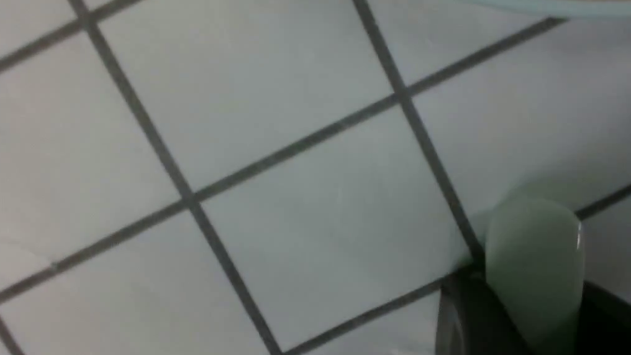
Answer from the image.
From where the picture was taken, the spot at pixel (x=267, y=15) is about one hundred millimetres away.
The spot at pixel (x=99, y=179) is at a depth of one hundred three millimetres.
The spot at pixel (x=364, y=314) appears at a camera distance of one hundred thirteen millimetres.
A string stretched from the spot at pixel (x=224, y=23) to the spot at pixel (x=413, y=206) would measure forty-nine millimetres.
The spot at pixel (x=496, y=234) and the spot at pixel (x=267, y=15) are fifty-nine millimetres apart.
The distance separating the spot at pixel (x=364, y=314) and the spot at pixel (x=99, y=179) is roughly fifty-seven millimetres.
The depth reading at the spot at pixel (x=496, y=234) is one hundred nine millimetres.
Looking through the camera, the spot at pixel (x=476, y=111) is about one hundred seven millimetres away.
